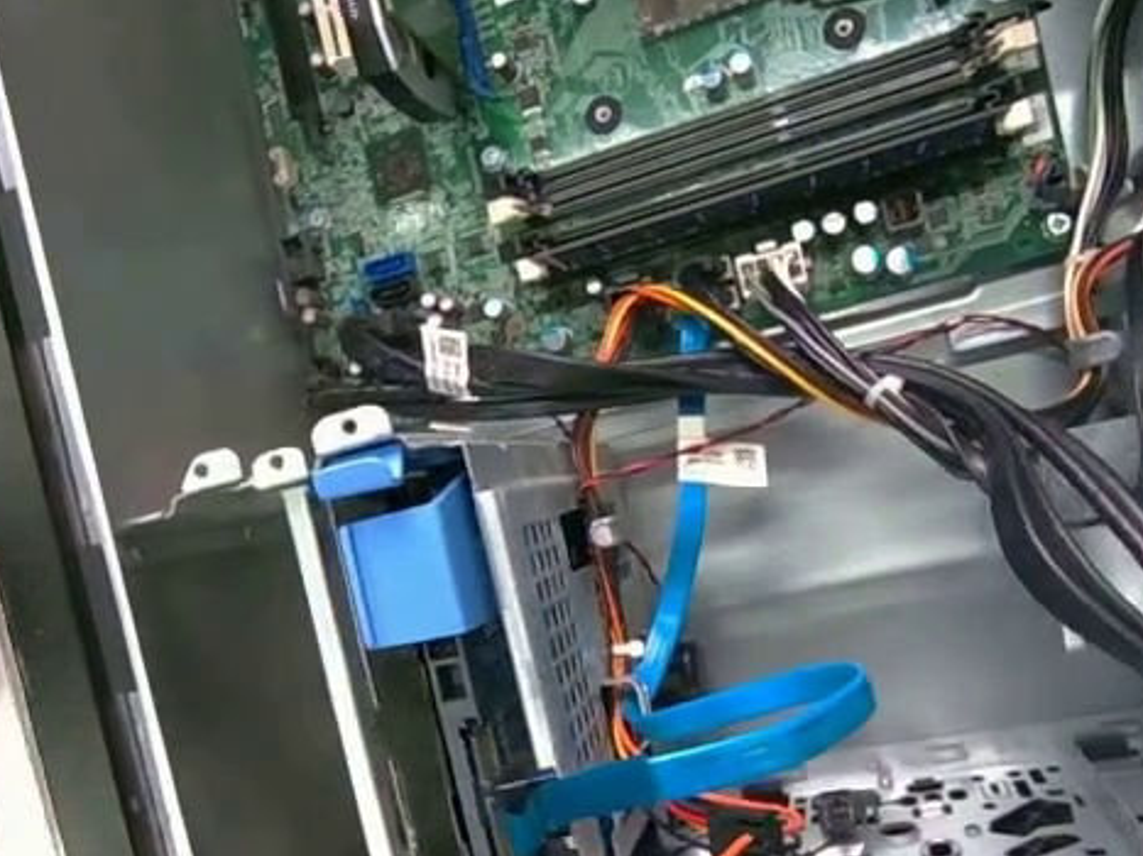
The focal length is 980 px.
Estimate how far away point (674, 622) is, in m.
0.268
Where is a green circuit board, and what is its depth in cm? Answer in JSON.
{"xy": [576, 30], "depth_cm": 31.2}
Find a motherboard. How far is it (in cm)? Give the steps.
Pixel: (517, 128)
Opposite edges: (271, 150), (1056, 127)
Size in pixels = √((1056 − 271)² + (150 − 127)²) = 785 px
Actual size ≈ 25.1 cm
Distance from the camera = focal length × actual size ÷ size in pixels = 980 × 25.1 ÷ 785 = 31.3 cm
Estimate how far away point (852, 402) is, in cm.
24.5
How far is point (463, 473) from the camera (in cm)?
20.7
